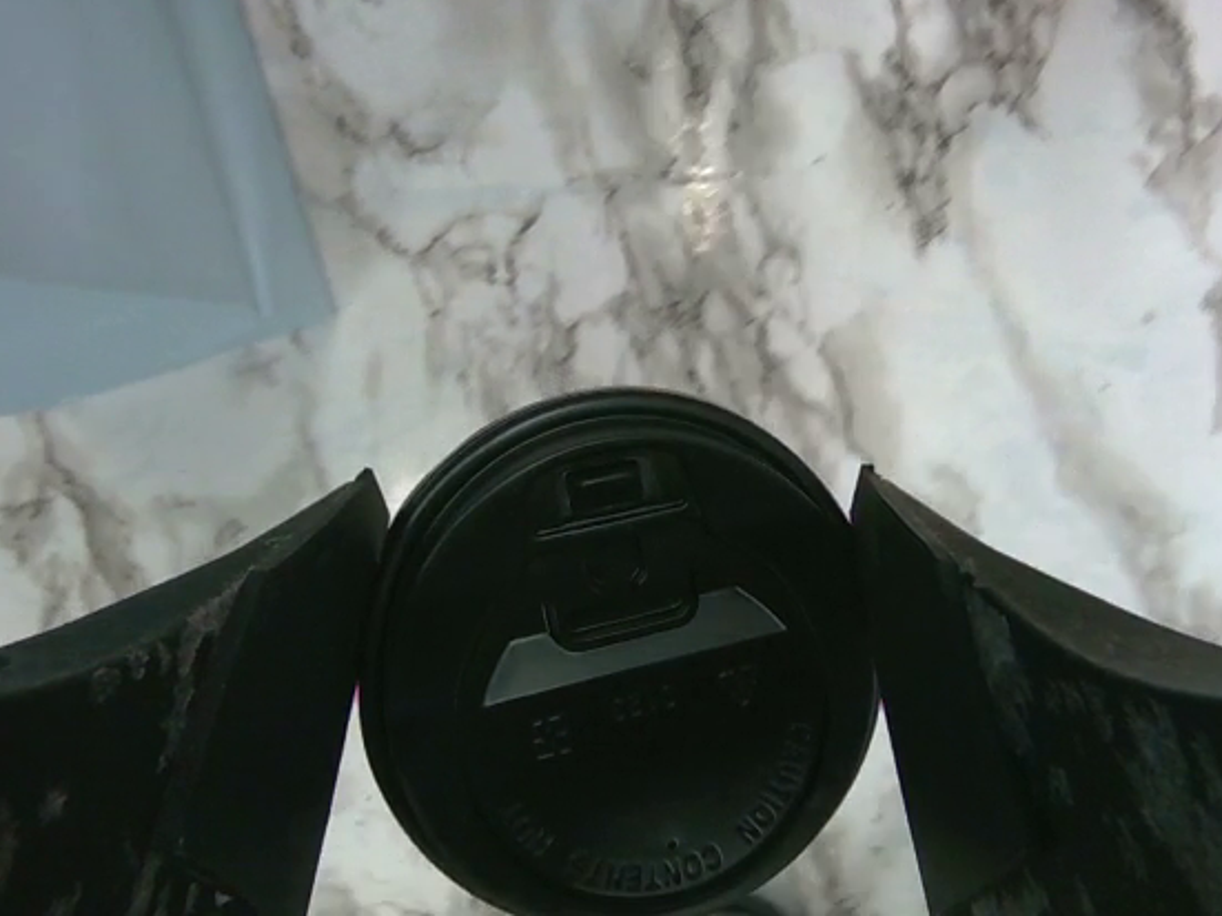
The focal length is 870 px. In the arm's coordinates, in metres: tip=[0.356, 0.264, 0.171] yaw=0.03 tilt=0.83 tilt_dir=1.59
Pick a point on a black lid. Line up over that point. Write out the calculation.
Black lid: at (619, 704)
Going straight down, the gripper lands at: (618, 503)
Offset right in the image ≈ 0.000 m
Offset up in the image ≈ -0.029 m
Image right, in the arm's axes = (cos(yaw), sin(yaw)) = (cos(0.03), sin(0.03)) = (1.000, 0.030)
Image up, in the arm's axes = (-sin(yaw), cos(yaw)) = (-0.030, 1.000)
Move = offset right × image right + offset up × image up = 0.000 × (1.000, 0.030) + (-0.029) × (-0.030, 1.000) = (0.001, -0.029) m
New position = tip + move = (0.356, 0.264) + (0.001, -0.029) = (0.357, 0.235) m
Length of the move = √(0.001² + (-0.029)²) = 0.029 m
Lined up already (within 0.02 m)? 0.029 ≥ 0.02, so no
